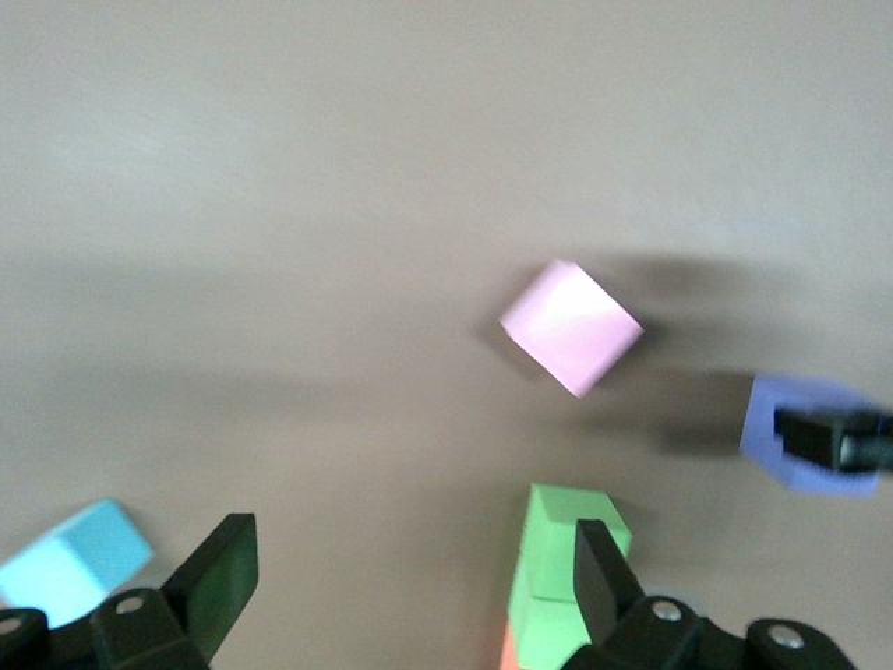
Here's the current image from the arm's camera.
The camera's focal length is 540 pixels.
Prompt: Can you tell how far the pink block at [565, 321] is from the camera (centimeters)?
Response: 35.1

Prompt: How far in front of the end effector tip, along its axis, is the light blue block at [70, 571] (centimeters)?
Response: 20.1

Prompt: need to line up on the pink block at [565, 321], how much each way
Report lengths in centimeters. Positive means left and down.
Response: (-8.4, -5.8)

Prompt: Robot, how far forward along the tool axis is the purple block at [791, 475] from your fingertips (centimeters)?
Response: 20.2

Prompt: Sideways and up-down adjustment to point the claw at the light blue block at [70, 571] (centimeters)? Positive means left and down.
Response: (25.6, 11.7)

Prompt: Is the purple block at [791, 475] to the gripper's left or to its right?
Response: right

Prompt: how much distance between gripper fingers and the green block at [556, 508]
Report lengths in centimeters.
Response: 26.1

